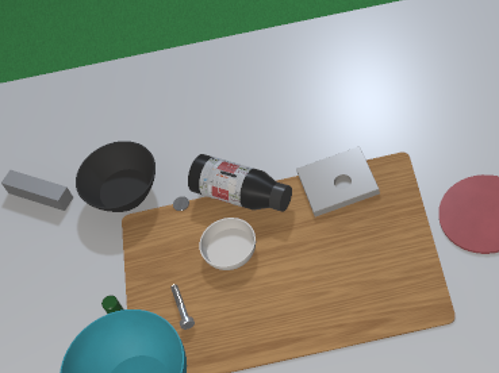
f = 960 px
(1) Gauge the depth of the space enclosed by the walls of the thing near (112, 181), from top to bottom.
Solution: ~3.1cm
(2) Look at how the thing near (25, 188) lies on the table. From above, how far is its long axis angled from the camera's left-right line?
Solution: ~26 deg
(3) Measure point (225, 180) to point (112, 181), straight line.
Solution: ~15.5cm
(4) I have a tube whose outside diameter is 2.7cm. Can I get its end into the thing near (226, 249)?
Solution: Yes
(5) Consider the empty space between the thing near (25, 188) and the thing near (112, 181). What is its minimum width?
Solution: ~2.1cm
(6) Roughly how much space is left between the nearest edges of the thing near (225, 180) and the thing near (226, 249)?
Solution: ~1.6cm
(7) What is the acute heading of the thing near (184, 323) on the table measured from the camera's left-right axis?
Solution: ~71 deg
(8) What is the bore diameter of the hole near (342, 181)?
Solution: ~2.0cm
